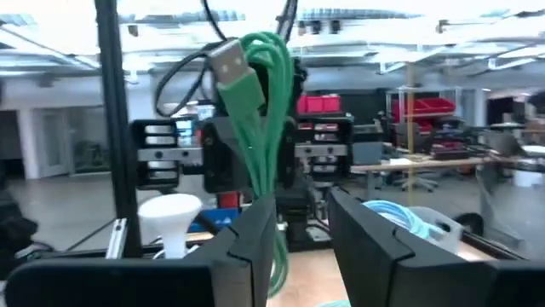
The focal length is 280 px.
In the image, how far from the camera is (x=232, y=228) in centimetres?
7.3

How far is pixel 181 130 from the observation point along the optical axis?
0.240 m

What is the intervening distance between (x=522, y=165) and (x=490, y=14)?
2.791 meters

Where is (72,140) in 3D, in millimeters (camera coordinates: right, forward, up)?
(-3329, 4523, 234)

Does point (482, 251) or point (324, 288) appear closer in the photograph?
point (324, 288)

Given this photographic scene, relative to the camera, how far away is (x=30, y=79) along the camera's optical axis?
430.6cm

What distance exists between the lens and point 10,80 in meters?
4.263

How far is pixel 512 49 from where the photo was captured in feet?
14.678

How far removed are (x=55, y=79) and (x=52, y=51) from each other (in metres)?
0.434

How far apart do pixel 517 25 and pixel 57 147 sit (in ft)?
24.516

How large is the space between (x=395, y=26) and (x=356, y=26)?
62.8 centimetres

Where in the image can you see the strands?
(266,162)

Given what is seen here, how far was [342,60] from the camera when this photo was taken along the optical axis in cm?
450.6

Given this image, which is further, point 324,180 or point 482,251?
point 482,251

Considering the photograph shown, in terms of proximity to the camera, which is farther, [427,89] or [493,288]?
[427,89]

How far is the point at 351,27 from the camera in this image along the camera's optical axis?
165.98 inches

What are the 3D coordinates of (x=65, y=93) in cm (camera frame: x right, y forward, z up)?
(-336.2, 439.7, 98.0)

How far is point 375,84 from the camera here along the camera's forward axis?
4558mm
